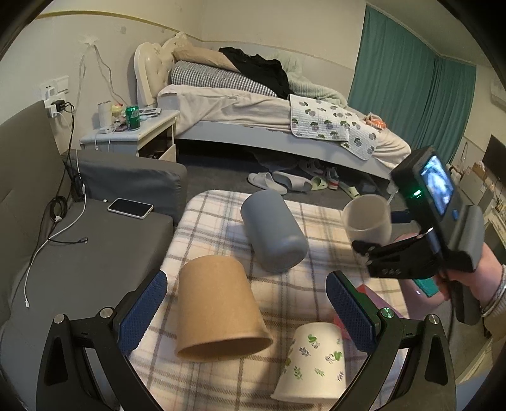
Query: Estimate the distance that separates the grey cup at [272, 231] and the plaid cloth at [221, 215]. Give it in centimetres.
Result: 12 cm
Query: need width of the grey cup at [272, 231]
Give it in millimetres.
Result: 69 mm
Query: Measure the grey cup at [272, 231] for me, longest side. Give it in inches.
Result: 5 in
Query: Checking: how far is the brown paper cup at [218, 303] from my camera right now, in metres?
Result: 0.14 m
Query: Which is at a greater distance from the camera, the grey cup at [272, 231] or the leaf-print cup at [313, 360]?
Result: the grey cup
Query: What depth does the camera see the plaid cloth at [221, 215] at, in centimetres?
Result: 34 cm
